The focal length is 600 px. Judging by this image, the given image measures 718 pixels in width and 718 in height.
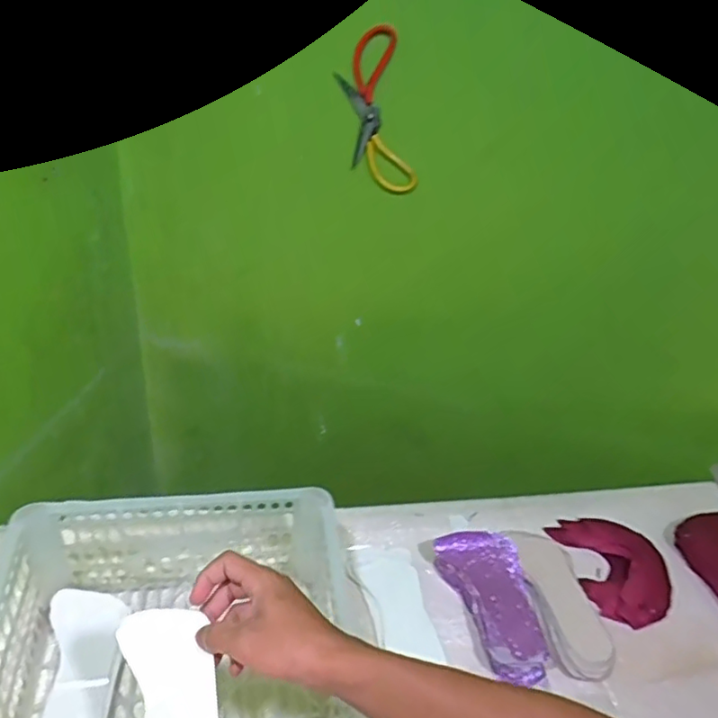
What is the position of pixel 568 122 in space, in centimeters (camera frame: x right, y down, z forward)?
(25.3, -28.6, 72.9)

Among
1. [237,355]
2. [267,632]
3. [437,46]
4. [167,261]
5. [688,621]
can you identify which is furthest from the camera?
[237,355]

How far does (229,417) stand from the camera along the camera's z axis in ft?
4.446

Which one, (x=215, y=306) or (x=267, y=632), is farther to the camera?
(x=215, y=306)

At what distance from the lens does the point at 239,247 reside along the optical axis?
1125 millimetres

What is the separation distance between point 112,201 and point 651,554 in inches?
39.91

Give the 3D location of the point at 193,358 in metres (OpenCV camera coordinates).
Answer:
(-0.350, -0.001, 1.276)

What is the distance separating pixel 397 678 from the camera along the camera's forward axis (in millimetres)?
404

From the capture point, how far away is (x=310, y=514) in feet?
2.121

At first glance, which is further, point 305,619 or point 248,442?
point 248,442

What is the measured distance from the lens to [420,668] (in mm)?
414

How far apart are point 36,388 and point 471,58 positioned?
0.878 metres

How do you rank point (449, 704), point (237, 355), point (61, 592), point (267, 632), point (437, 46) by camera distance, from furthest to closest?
point (237, 355), point (437, 46), point (61, 592), point (267, 632), point (449, 704)

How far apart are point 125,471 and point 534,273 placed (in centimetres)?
95.3

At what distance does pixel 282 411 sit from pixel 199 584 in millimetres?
865

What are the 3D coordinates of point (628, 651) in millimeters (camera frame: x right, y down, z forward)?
(306, 333, 683)

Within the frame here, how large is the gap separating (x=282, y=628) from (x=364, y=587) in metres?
0.303

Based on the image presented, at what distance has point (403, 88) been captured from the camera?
3.557ft

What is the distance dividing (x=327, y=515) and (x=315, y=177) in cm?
60.0

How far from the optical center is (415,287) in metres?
1.092

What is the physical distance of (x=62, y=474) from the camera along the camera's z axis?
1132 millimetres

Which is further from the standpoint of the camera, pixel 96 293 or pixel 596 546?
pixel 96 293

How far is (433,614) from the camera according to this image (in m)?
0.710
